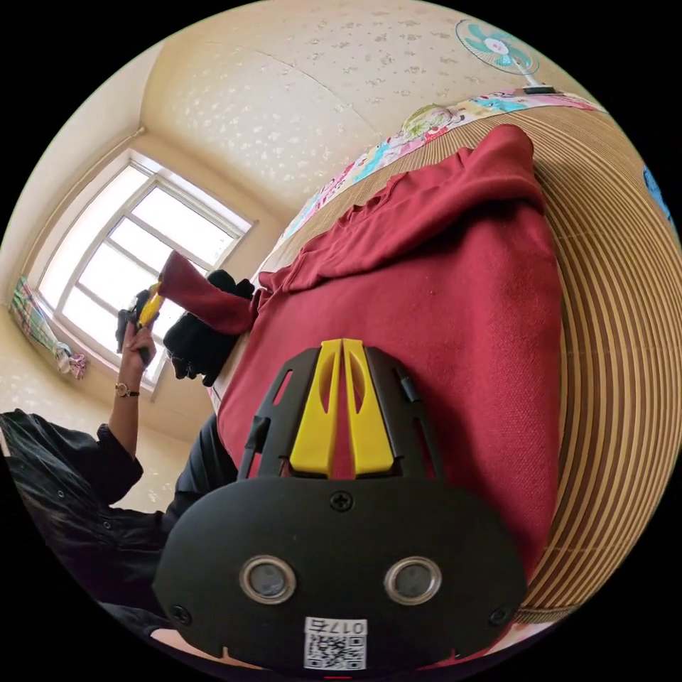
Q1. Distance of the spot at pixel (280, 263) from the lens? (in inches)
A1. The camera is 29.8in from the spot at pixel (280, 263).

